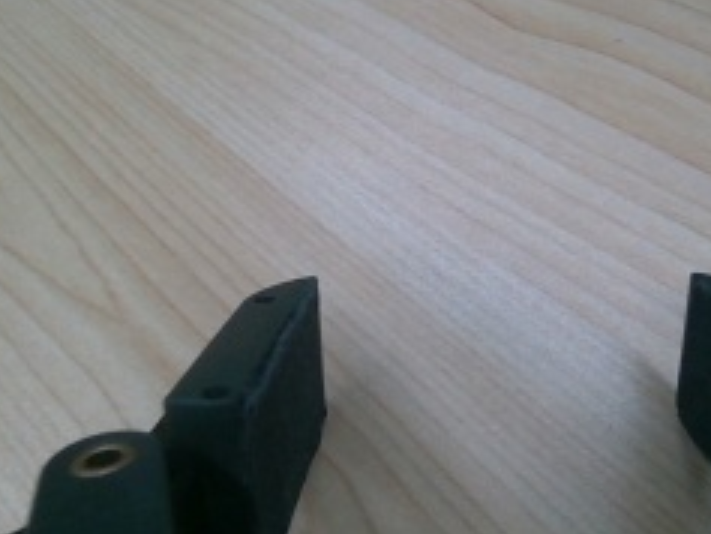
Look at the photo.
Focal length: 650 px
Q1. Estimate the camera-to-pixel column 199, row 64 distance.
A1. 0.16 m.

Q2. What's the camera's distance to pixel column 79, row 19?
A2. 0.17 m.

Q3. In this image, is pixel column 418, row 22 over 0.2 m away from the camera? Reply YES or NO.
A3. NO.

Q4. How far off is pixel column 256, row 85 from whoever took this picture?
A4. 0.15 m.

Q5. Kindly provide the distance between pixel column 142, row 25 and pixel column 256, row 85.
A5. 0.04 m.

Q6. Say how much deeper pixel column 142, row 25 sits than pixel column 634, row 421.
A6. 0.07 m.

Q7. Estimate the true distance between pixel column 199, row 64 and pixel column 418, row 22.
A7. 0.05 m.

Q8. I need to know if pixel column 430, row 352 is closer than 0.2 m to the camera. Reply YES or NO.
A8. YES.

